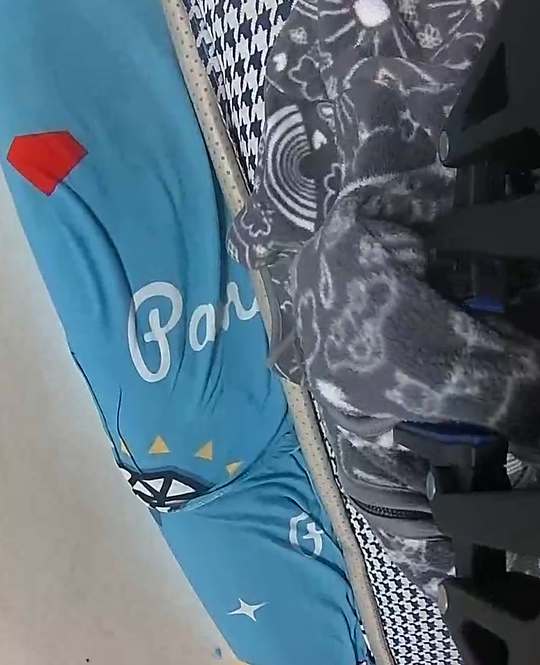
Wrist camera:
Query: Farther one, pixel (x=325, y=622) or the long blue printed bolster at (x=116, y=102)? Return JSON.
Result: {"estimate": "pixel (x=325, y=622)"}
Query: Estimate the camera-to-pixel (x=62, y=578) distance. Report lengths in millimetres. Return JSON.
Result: {"estimate_mm": 518}
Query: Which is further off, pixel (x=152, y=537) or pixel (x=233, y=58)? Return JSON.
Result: {"estimate": "pixel (x=152, y=537)"}
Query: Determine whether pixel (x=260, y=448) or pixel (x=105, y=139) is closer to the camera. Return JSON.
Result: {"estimate": "pixel (x=105, y=139)"}
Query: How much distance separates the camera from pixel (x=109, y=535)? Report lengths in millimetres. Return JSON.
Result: {"estimate_mm": 545}
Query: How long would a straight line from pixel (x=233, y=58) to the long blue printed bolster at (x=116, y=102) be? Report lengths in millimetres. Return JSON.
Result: {"estimate_mm": 101}
